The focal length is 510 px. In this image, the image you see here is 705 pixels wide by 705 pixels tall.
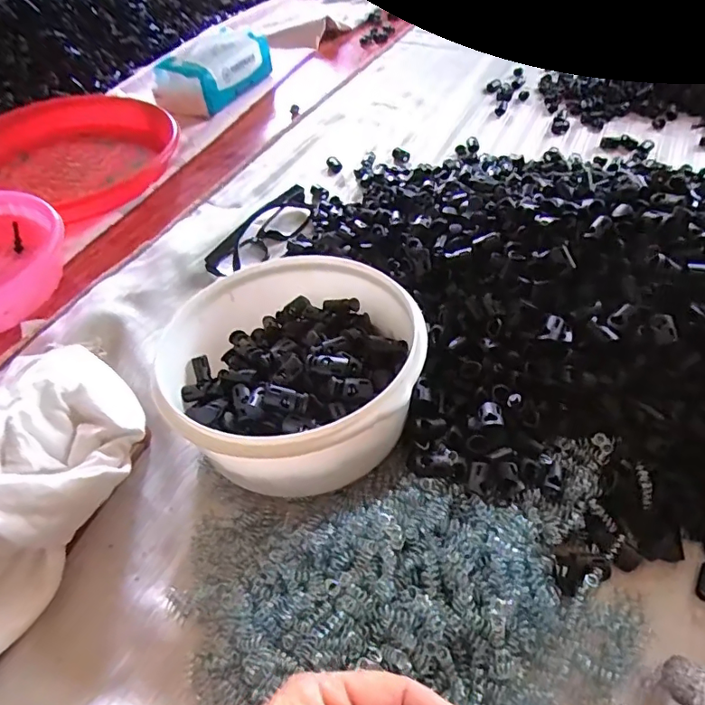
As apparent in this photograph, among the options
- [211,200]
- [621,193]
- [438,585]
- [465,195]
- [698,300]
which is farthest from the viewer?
[211,200]

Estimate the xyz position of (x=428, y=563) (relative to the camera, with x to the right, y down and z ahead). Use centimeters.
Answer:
(4.0, 11.1, 27.1)

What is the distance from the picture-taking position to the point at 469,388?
0.331m

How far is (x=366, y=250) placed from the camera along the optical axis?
42.3 cm

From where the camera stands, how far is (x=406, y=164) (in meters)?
0.587

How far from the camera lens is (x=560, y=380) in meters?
0.310

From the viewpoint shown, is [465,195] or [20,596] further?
[465,195]

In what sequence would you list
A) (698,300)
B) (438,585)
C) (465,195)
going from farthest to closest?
(465,195)
(698,300)
(438,585)

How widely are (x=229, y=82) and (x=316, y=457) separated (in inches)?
23.71

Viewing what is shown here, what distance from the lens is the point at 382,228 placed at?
427 millimetres

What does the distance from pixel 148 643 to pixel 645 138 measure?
2.219 feet

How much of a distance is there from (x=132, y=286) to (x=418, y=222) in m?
0.252

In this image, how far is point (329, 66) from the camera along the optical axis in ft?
2.612

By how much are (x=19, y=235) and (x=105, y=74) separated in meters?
0.416

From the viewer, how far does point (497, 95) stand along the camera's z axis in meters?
0.687

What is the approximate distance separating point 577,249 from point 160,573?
330 millimetres

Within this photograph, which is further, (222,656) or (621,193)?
(621,193)

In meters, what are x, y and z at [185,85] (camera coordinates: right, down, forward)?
(-0.211, -0.337, 0.649)

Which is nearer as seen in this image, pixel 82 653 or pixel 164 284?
pixel 82 653

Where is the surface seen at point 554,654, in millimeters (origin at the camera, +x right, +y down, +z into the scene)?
(103, 155, 263)

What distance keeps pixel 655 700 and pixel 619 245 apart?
25.4 centimetres

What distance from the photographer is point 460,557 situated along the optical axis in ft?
0.885

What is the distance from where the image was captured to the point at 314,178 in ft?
1.885
